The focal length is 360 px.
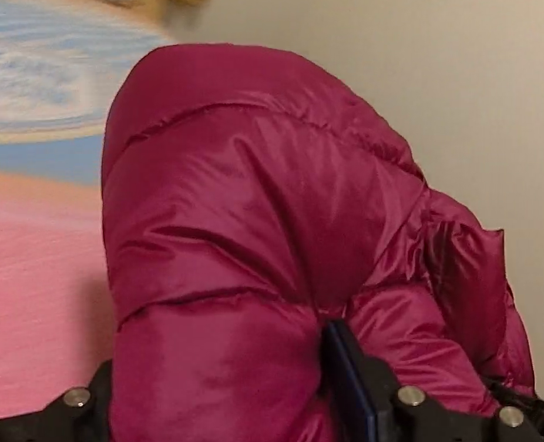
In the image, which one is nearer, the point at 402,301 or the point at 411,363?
the point at 411,363

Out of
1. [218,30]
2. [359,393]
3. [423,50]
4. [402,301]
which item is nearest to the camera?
[359,393]

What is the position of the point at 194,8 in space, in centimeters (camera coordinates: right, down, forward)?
(-39.3, -115.5, 166.1)

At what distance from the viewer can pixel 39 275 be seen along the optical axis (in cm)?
20.3

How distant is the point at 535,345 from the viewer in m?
0.95

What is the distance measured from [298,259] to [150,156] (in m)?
0.06

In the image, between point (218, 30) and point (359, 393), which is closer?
point (359, 393)

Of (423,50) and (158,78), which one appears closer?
(158,78)

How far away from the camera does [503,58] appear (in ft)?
3.41

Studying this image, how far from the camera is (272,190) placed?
12.3 cm

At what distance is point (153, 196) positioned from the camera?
111 millimetres

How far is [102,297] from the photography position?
0.22 metres

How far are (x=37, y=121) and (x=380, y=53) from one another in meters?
1.46

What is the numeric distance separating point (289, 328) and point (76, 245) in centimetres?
20.8

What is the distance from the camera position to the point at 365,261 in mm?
136

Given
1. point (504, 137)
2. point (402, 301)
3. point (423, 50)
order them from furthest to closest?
point (423, 50)
point (504, 137)
point (402, 301)

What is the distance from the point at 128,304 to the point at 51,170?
26.6 centimetres

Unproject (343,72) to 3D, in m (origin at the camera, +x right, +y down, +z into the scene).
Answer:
(0.343, -0.693, 1.557)

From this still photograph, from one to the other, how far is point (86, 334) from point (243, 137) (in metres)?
0.16

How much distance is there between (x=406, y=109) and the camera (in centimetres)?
134.3

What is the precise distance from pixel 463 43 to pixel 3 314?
5.109 feet

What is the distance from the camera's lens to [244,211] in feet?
0.37

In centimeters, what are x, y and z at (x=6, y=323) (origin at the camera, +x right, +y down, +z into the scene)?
(-15.5, 6.0, 16.2)
